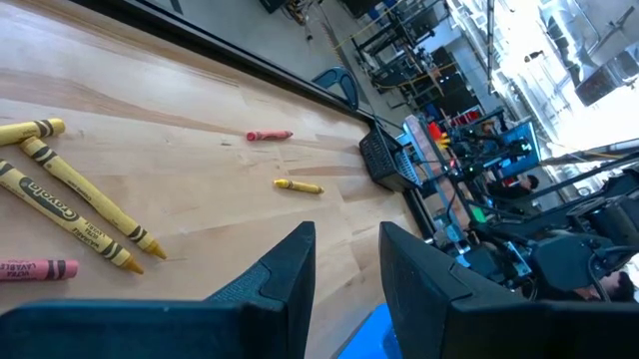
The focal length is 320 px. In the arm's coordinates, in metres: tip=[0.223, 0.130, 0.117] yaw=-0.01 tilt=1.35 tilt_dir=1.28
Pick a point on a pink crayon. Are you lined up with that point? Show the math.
Pink crayon: at (18, 269)
Spot straight below the gripper: (132, 345)
Error right in the image ≈ -0.062 m
Error up in the image ≈ 0.008 m
Image right, in the arm's axes = (cos(yaw), sin(yaw)) = (cos(-0.01), sin(-0.01)) = (1.000, -0.010)
Image up, in the arm's axes = (-sin(yaw), cos(yaw)) = (0.010, 1.000)
Move = error right × image right + error up × image up = -0.062 × (1.000, -0.010) + 0.008 × (0.010, 1.000) = (-0.062, 0.009) m
New position = tip + move = (0.223, 0.130) + (-0.062, 0.009) = (0.161, 0.139) m
Distance to move = √((-0.062)² + 0.009²) = 0.063 m
Lined up (within 0.02 m)? 0.063 ≥ 0.02, so no
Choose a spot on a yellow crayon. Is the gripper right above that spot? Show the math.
Yellow crayon: at (34, 148)
Spot straight below the gripper: (132, 345)
Error right in the image ≈ -0.093 m
Error up in the image ≈ 0.064 m
Image right, in the arm's axes = (cos(yaw), sin(yaw)) = (cos(-0.01), sin(-0.01)) = (1.000, -0.010)
Image up, in the arm's axes = (-sin(yaw), cos(yaw)) = (0.010, 1.000)
Move = error right × image right + error up × image up = -0.093 × (1.000, -0.010) + 0.064 × (0.010, 1.000) = (-0.092, 0.065) m
New position = tip + move = (0.223, 0.130) + (-0.092, 0.065) = (0.131, 0.195) m
Distance to move = √((-0.092)² + 0.065²) = 0.113 m
Lined up (within 0.02 m)? 0.113 ≥ 0.02, so no
